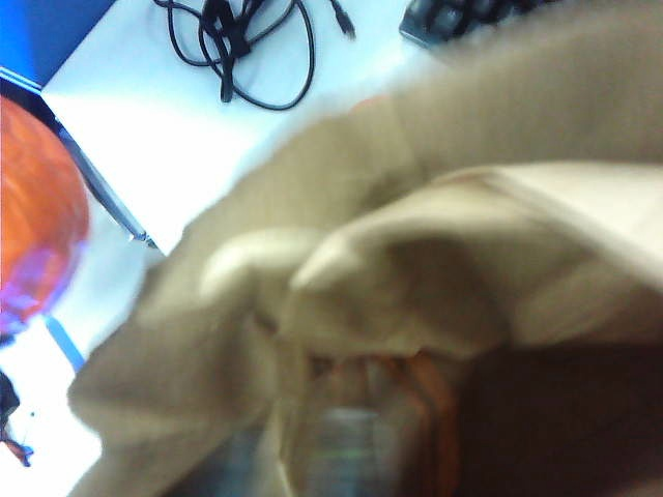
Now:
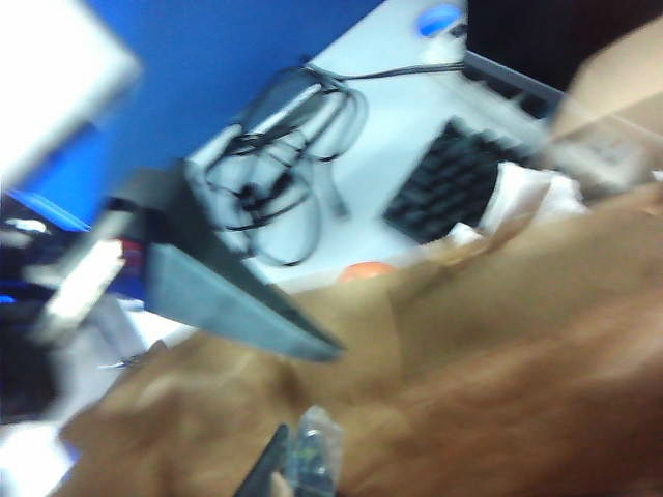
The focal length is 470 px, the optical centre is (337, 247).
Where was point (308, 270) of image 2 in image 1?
[302, 115]
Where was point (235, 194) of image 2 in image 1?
[196, 15]
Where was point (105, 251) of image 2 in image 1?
out of view
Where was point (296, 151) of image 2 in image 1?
out of view
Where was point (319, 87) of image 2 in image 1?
out of view
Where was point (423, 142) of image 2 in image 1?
out of view
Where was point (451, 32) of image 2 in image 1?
out of view
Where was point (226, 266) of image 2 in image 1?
moved
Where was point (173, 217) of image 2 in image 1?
out of view
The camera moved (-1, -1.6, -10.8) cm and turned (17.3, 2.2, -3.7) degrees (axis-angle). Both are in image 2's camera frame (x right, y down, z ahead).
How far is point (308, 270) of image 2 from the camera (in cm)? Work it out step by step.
Match in image 1: (302, 115)
Lens distortion: small
With the camera's turn undone = (302, 115) rotated by (-17.3, -2.2, 3.7) degrees = (289, 257)
Parallax in x = 289 - 308 = -19 px
Pixels from centre = 289 - 337 = -48 px
Depth = (focal length × move right - pixels from centre × move ahead) / parallax = (470 × (-1) - (-48) × (-10.8)) / (-19) = (-470 - 518.4) / (-19) = -988.4 / (-19) = 52.0 cm
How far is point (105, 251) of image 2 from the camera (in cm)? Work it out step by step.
Match in image 1: out of view, so can't triangulate
Depth ≈ 15.2 cm
